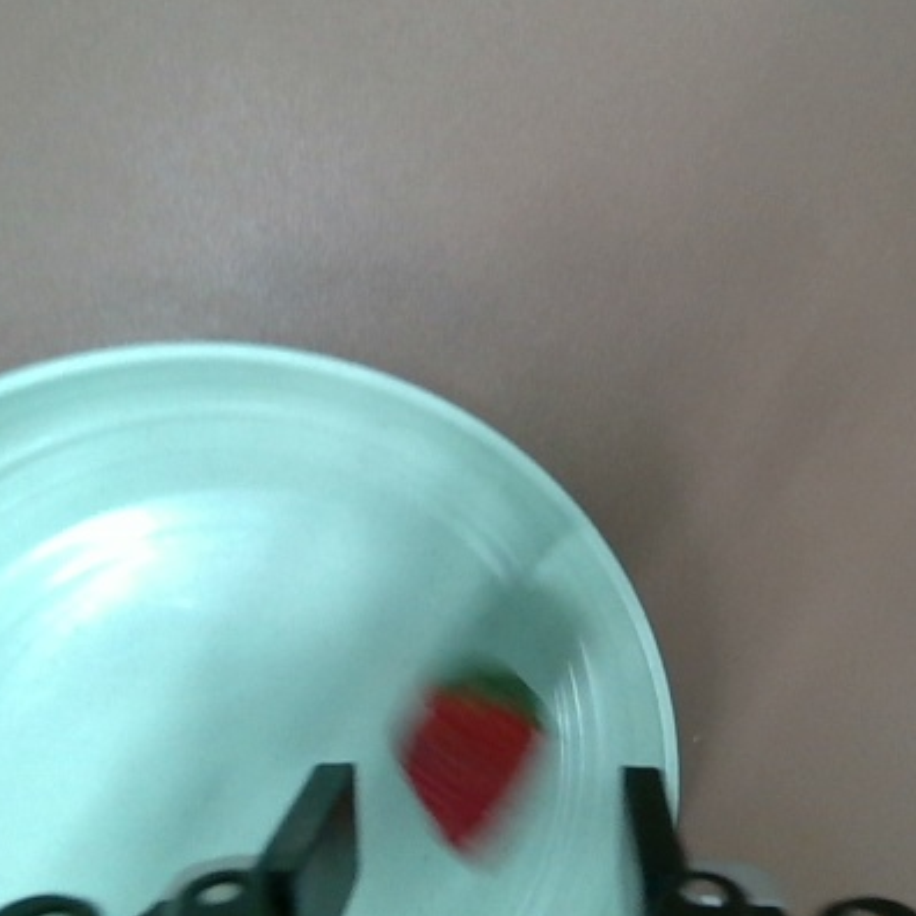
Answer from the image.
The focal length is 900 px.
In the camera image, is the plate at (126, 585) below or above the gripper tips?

Above.

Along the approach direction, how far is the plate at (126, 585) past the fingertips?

3.2 cm.

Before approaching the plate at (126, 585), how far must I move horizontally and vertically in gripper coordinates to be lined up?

Left: 7.9 cm and up: 3.6 cm.

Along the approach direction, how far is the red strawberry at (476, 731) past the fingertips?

3.5 cm.

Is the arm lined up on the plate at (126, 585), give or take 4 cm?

No.

